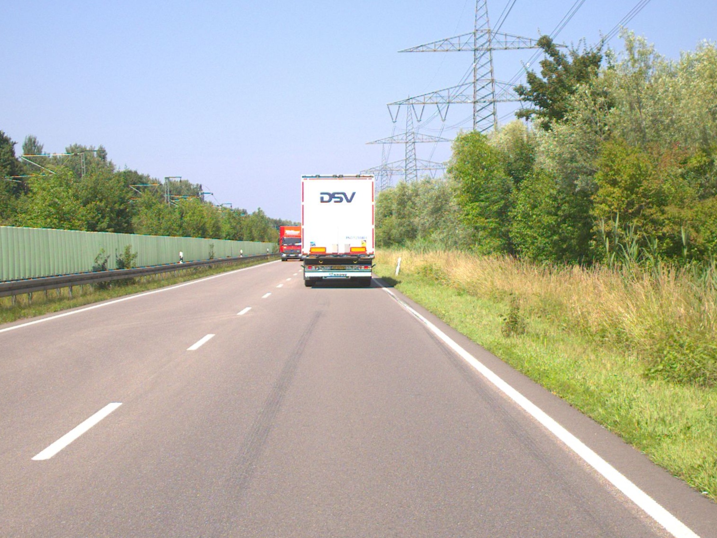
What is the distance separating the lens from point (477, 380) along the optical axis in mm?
17935

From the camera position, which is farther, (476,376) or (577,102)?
(577,102)

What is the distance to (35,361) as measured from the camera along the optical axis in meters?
21.1

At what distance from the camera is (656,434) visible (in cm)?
1218

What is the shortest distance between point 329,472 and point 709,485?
2.51 m

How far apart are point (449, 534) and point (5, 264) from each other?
27370 millimetres

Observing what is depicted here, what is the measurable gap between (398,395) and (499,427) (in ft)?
9.31

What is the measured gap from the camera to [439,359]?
21.3 meters

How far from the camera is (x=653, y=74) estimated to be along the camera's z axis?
140 feet

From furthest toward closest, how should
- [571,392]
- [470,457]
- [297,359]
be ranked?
[297,359] → [571,392] → [470,457]

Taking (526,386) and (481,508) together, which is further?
(526,386)

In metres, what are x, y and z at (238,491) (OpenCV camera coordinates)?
(-0.74, 1.36, 10.04)

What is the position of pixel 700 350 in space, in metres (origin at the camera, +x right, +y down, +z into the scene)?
(4.02, 0.95, 19.17)

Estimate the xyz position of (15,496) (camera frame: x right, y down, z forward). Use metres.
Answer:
(-2.06, 1.35, 9.80)

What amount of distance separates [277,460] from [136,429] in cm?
215

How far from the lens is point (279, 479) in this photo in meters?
10.4

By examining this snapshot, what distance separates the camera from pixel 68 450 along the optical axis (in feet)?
39.4

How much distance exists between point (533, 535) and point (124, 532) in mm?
2135

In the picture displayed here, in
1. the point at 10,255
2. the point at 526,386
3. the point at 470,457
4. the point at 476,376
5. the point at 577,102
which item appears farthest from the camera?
the point at 577,102

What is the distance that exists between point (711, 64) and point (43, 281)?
22.7 m

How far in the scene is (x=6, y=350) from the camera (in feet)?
76.8

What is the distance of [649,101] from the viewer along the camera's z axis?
1720 inches

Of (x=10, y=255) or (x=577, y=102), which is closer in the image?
(x=10, y=255)
